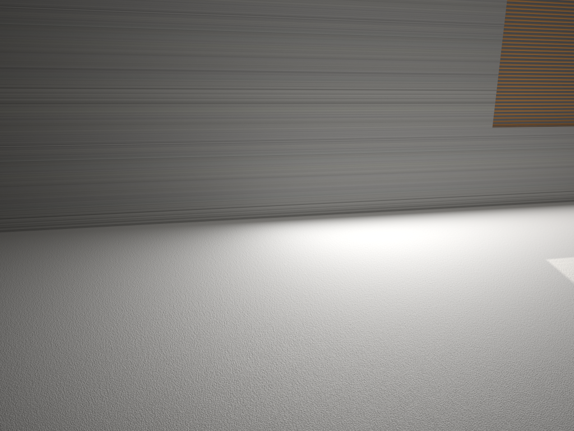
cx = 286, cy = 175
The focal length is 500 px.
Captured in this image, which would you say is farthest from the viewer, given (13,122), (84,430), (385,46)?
(385,46)

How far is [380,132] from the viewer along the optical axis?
3801mm

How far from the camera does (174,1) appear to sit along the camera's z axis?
326 cm

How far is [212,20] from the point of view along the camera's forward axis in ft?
11.0

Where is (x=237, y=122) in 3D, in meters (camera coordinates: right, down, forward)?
(-0.35, -0.38, 3.54)

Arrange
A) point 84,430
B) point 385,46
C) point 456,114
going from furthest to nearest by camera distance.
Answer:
point 456,114
point 385,46
point 84,430

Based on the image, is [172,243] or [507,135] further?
[507,135]

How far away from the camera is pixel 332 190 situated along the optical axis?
3.82 m

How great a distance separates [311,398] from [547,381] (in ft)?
3.00

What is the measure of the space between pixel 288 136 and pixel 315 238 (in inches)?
31.2

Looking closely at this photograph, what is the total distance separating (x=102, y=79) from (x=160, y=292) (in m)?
1.54

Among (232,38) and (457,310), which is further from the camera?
(232,38)

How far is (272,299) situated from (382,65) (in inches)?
79.7

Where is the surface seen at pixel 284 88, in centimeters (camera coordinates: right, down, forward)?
(-2, -63, 356)

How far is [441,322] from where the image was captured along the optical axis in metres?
2.31

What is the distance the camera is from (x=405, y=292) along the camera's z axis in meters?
2.60

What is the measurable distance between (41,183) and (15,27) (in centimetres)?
100

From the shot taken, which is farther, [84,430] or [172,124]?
[172,124]

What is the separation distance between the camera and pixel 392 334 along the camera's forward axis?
2198 millimetres

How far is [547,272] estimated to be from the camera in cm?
288

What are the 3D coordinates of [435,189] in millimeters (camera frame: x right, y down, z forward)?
(1203, 110, 4021)

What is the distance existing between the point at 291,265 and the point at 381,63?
1.70 metres

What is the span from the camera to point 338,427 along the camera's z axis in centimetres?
164
